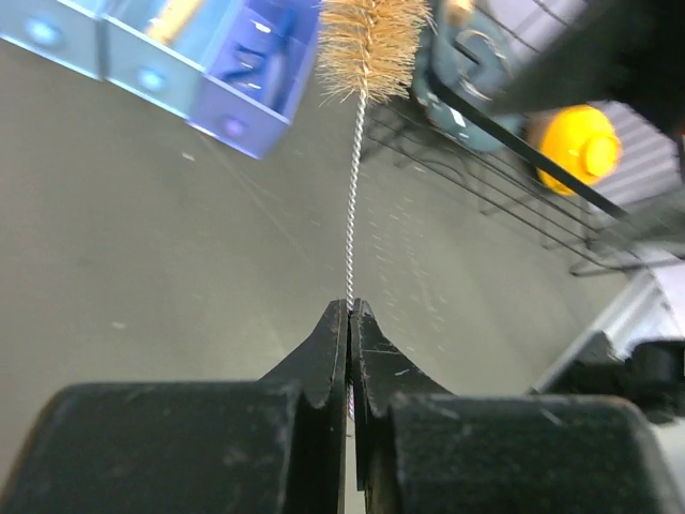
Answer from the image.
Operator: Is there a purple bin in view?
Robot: Yes, near the top.
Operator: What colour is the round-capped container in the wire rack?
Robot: It is yellow.
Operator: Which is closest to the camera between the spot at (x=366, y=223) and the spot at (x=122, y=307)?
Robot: That's the spot at (x=122, y=307).
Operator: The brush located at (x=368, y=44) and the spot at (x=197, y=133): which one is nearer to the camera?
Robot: The nearer one is the brush located at (x=368, y=44).
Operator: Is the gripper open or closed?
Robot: The gripper is closed, with its jaws pinching a twisted wire handle.
